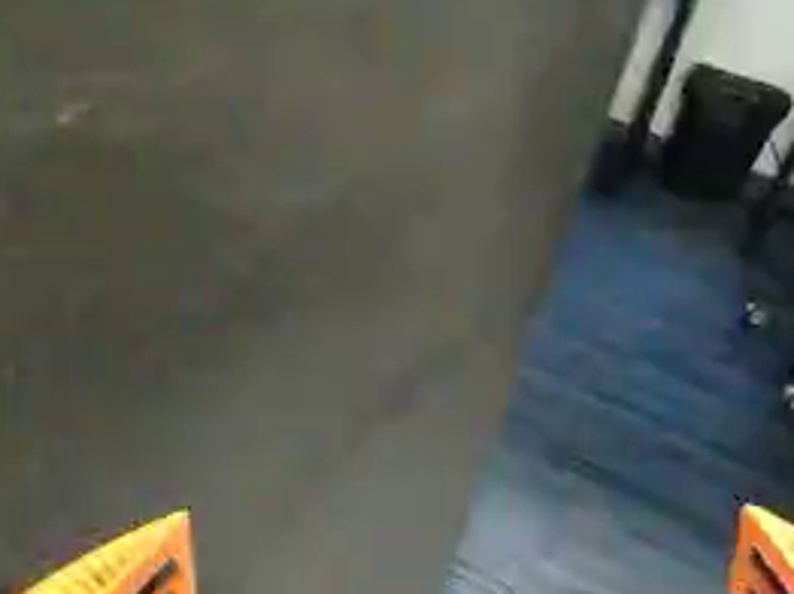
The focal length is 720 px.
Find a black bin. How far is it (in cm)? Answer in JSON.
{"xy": [728, 116], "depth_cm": 249.9}
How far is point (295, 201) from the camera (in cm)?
24.3
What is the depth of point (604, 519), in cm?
136.2
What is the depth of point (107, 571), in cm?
14.7
